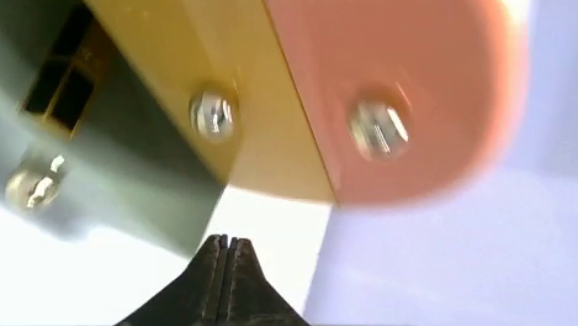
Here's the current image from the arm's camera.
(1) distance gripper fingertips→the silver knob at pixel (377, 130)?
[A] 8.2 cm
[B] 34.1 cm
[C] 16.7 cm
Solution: A
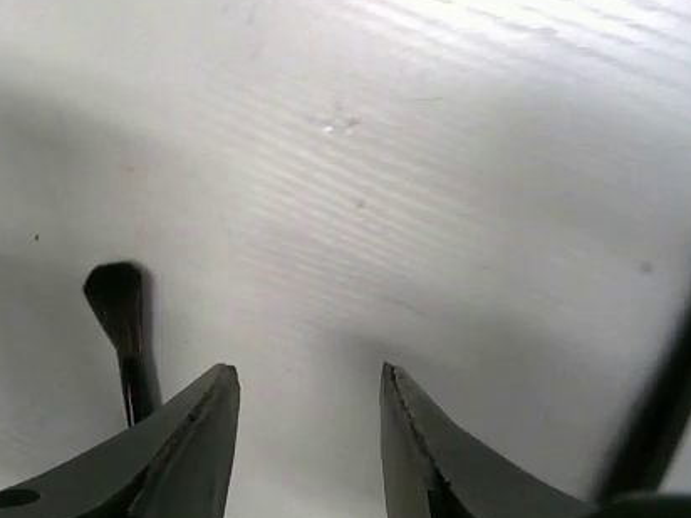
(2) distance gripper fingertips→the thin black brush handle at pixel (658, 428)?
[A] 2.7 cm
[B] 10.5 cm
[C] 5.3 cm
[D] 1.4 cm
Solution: B
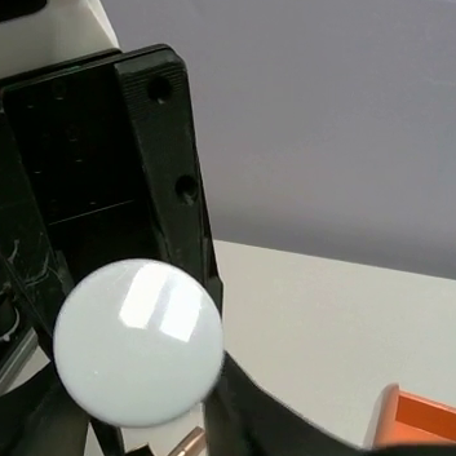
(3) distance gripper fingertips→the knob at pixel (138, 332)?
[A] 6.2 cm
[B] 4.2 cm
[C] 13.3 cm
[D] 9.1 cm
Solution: A
